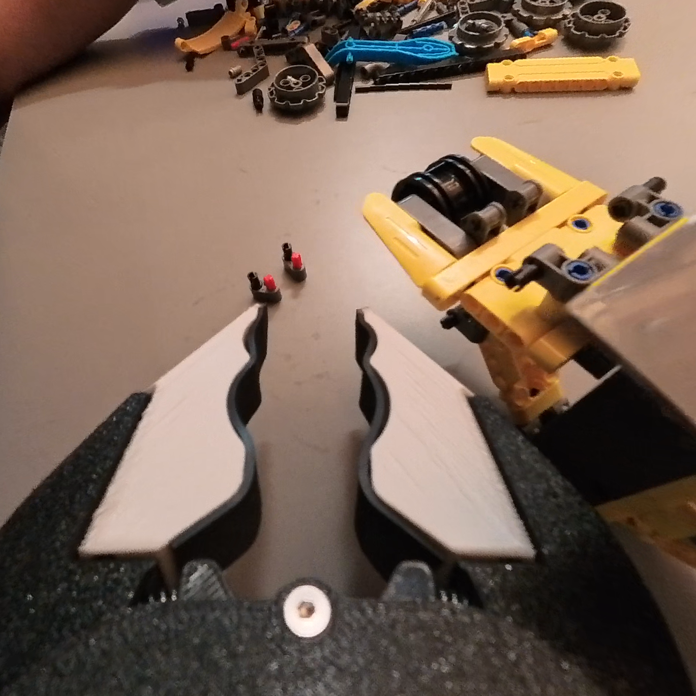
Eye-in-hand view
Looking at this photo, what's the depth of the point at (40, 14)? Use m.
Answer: 0.299 m
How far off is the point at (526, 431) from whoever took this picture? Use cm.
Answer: 16.5 cm
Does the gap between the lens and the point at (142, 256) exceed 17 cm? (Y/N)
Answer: Y
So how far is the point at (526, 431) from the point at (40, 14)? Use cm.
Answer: 44.2 cm
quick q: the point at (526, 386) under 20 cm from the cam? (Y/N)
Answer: Y
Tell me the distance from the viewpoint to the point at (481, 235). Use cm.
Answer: 12.5 cm
